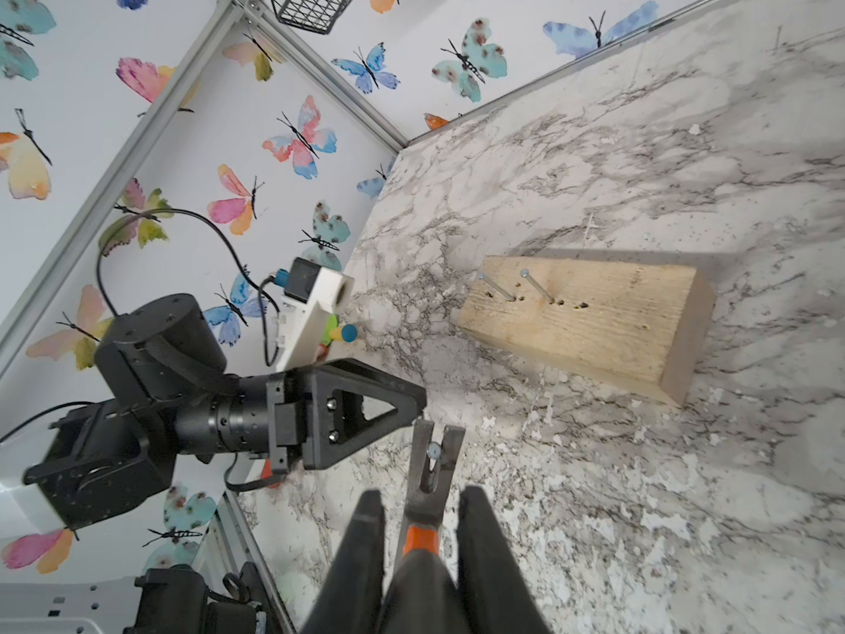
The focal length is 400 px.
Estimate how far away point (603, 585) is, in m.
0.255
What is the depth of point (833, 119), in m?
0.276
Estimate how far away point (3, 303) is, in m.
0.575
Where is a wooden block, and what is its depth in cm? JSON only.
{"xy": [620, 331], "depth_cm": 27.8}
